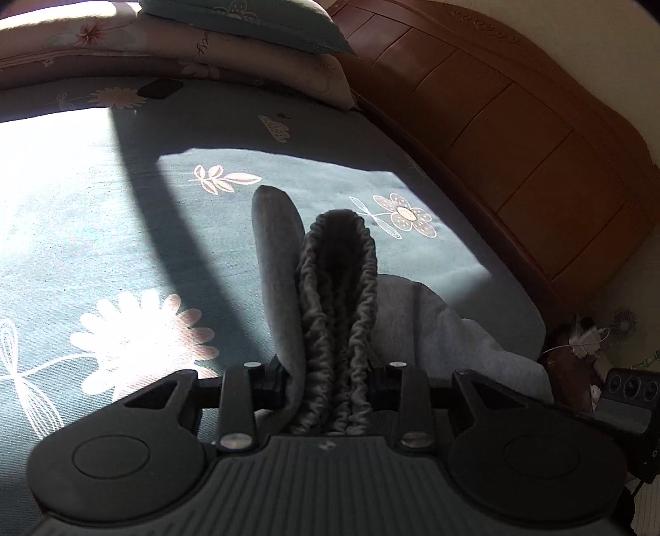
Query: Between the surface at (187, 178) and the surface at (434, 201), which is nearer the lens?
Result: the surface at (187, 178)
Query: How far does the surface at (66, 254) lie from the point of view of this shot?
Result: about 9.7 inches
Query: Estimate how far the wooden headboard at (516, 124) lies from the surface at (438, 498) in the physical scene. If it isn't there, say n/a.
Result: about 39.0 inches
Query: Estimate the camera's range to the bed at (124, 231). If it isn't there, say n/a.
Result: about 12.0 inches
